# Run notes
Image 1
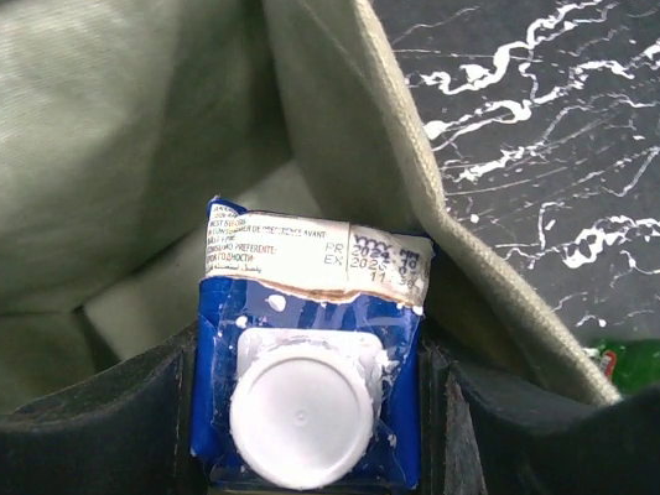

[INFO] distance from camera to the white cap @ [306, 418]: 9.6 centimetres
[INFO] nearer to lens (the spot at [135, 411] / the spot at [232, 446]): The spot at [135, 411]
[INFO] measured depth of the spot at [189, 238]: 34.3 centimetres
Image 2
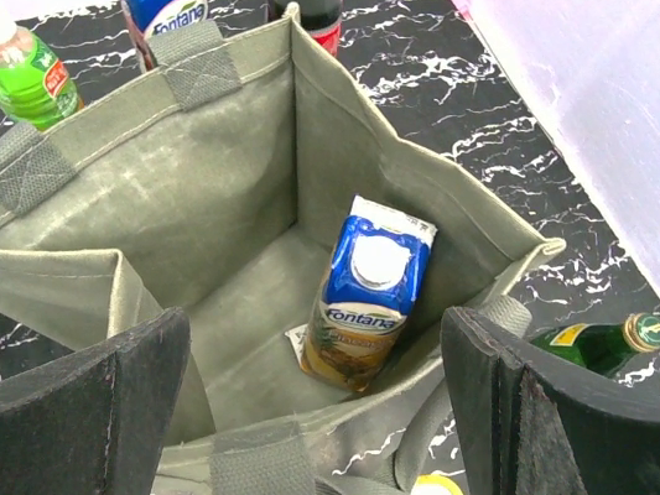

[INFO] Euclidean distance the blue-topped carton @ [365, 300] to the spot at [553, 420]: 23.2 centimetres
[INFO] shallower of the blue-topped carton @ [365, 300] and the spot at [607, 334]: The blue-topped carton @ [365, 300]
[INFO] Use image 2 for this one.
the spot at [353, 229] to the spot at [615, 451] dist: 25.3 centimetres
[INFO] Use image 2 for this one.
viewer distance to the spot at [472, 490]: 11.7 centimetres
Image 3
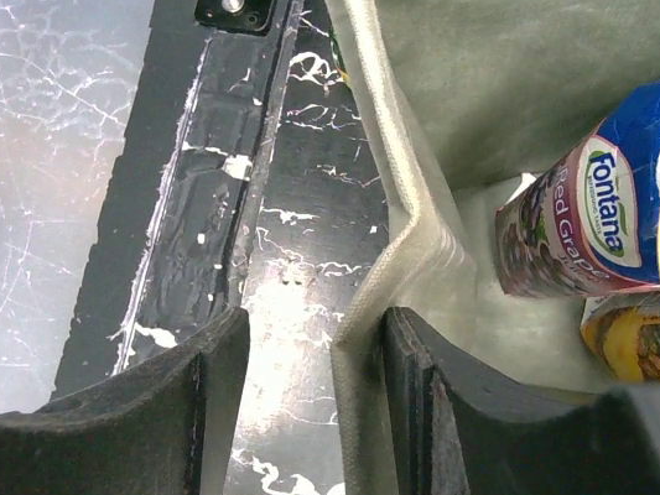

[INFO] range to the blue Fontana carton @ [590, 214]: 20.4 centimetres
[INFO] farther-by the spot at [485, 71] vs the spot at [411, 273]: 9.9 centimetres
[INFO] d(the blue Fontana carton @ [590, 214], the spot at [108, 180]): 38.7 centimetres
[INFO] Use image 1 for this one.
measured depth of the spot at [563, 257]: 39.4 centimetres
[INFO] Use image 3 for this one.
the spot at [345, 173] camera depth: 41.0 centimetres
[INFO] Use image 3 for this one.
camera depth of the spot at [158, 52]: 44.9 centimetres
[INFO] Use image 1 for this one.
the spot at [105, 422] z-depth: 6.7 centimetres
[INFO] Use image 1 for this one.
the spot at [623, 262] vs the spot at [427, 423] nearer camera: The spot at [427, 423]
